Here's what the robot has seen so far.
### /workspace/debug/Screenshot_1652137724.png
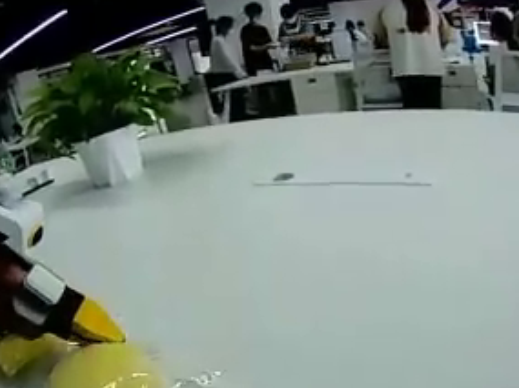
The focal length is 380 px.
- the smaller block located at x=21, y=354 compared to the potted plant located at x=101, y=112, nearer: The smaller block
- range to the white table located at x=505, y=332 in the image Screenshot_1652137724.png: 24.3 centimetres
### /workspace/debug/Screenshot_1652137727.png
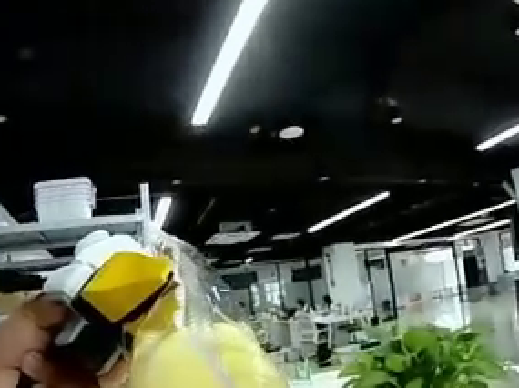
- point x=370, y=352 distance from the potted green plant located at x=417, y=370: 11.9 centimetres
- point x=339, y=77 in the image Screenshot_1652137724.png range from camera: 311.5 centimetres
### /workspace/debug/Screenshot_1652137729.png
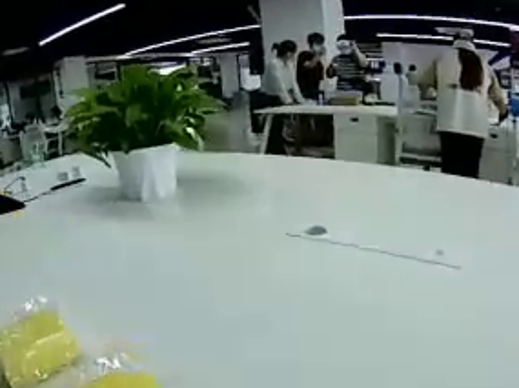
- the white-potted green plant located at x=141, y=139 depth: 83.5 centimetres
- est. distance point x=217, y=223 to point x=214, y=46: 607.2 centimetres
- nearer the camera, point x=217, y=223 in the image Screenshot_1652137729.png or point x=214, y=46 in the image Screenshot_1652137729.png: Point x=217, y=223 in the image Screenshot_1652137729.png
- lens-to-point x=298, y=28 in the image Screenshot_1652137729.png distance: 558.5 centimetres
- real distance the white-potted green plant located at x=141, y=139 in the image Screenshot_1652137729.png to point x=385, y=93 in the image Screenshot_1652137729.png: 513.6 centimetres
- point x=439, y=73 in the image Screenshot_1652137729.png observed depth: 241.5 centimetres
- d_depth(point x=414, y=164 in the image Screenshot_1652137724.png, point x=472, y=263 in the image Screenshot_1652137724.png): 28.1 centimetres
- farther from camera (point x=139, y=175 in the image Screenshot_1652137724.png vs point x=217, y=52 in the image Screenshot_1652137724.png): Point x=217, y=52 in the image Screenshot_1652137724.png
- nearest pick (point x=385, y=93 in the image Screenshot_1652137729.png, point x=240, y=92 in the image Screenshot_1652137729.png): Point x=385, y=93 in the image Screenshot_1652137729.png
